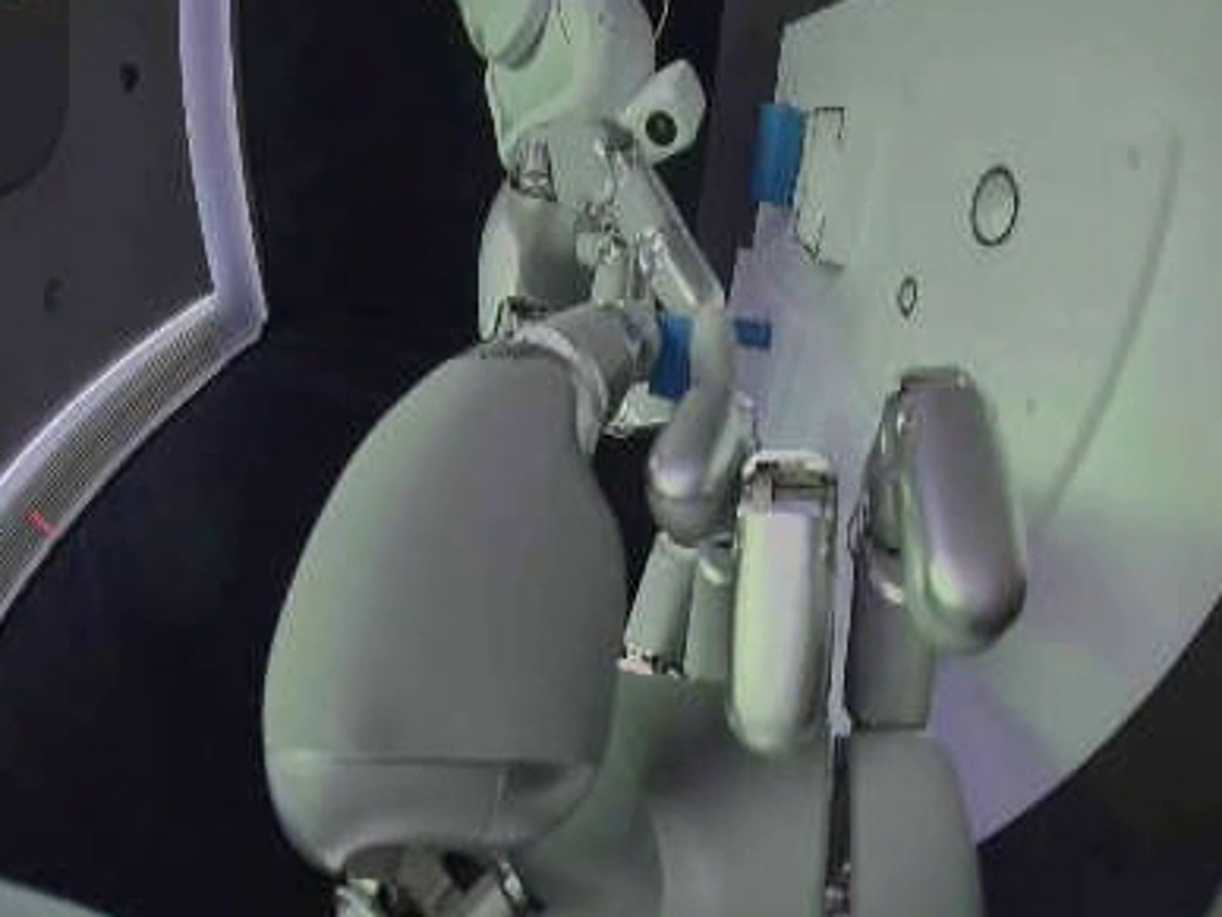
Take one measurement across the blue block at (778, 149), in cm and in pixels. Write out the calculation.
Physical size: about 5.8 cm
Opposite edges: (771, 204), (785, 104)
Size in pixels = sqrt((785 - 771)^2 + (204 - 104)^2) = 101 px
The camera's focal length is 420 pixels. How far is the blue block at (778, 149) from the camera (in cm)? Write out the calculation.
Distance from the camera = focal length * physical size / size in pixels = 420 * 5.8 / 101 = 24.1 cm
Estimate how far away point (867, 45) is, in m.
0.17
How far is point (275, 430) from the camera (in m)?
0.99
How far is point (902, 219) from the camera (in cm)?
15.0
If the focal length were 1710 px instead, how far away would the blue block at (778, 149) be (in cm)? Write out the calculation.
Distance from the camera = focal length * physical size / size in pixels = 1710 * 5.8 / 101 = 98.2 cm
